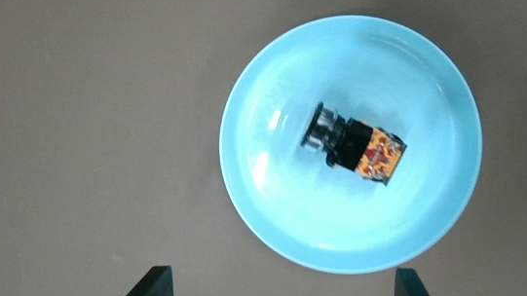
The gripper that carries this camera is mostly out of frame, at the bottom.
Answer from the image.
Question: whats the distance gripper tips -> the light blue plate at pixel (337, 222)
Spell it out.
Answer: Five inches.

